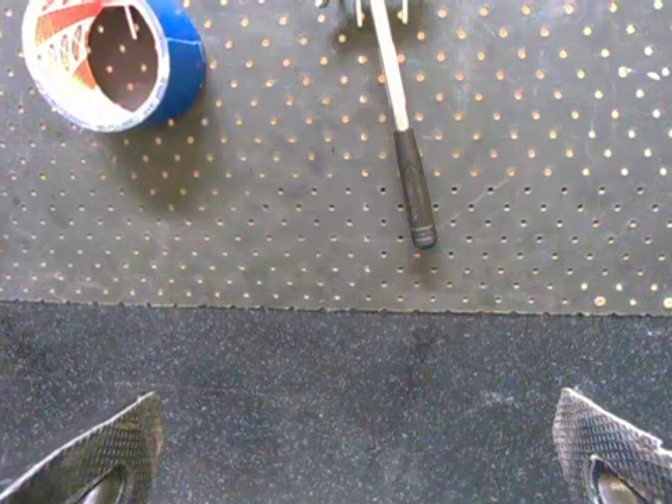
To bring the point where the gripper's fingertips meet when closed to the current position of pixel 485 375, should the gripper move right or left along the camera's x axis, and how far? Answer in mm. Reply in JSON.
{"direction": "right", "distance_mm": 96}

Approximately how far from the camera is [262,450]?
0.270m

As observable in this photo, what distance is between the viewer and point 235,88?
1.054ft

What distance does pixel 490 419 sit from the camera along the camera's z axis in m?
0.273

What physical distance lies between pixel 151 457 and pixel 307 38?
0.898 ft

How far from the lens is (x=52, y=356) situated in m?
0.361

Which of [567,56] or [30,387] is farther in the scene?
[30,387]

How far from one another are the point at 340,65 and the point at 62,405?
11.59 inches

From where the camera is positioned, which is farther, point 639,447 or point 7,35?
point 7,35

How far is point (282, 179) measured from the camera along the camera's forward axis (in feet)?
1.128

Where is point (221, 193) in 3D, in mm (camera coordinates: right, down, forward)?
(-87, -45, 357)

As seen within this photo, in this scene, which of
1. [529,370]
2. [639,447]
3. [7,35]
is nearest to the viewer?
[639,447]

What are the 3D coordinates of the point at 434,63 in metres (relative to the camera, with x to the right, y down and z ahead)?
(0.064, -0.122, 0.294)

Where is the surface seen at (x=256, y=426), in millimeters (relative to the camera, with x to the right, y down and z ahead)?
(-49, 108, 285)

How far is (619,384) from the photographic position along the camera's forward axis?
286 mm

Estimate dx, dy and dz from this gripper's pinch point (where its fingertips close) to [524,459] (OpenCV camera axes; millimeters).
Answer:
(99, 84, 148)

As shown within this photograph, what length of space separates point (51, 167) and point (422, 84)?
293mm

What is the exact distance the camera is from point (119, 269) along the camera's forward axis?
1.317ft

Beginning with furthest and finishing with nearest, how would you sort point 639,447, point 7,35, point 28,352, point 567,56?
point 28,352 → point 7,35 → point 567,56 → point 639,447

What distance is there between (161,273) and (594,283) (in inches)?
13.73

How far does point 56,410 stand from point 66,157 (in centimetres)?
18.8

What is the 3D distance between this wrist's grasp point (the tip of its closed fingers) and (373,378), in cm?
22.1

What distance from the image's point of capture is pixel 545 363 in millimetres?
309

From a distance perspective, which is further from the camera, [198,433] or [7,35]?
[7,35]

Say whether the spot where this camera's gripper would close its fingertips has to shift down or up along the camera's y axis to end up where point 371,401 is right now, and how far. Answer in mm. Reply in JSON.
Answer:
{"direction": "down", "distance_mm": 65}

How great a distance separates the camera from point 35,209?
38.9 centimetres

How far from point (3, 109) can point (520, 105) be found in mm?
376
